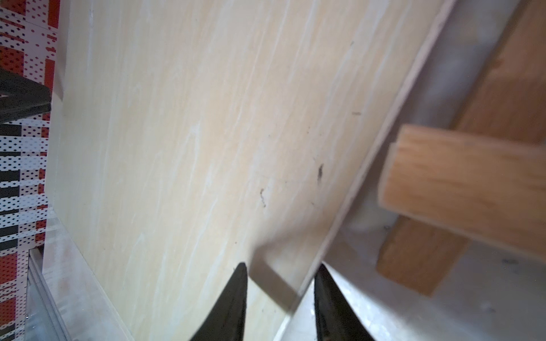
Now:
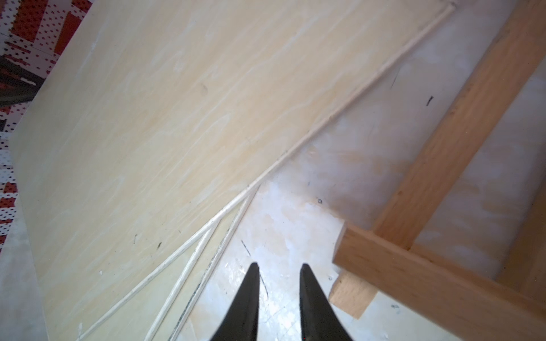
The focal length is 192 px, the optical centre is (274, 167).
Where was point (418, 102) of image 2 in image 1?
out of view
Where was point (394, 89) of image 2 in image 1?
out of view
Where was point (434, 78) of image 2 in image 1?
out of view
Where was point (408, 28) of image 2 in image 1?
out of view
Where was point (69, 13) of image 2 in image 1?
out of view
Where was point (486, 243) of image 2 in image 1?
out of view
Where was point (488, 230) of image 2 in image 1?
out of view
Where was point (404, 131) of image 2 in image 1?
out of view
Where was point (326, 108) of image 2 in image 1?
out of view
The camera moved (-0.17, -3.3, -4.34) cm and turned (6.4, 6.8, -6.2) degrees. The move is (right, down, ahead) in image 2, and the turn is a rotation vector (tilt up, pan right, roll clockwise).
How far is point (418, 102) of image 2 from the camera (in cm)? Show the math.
In image 1: out of view, so can't triangulate
Depth by eye ~ 12.7 cm
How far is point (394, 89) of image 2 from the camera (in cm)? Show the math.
In image 1: out of view, so can't triangulate
Depth by eye ~ 13.2 cm
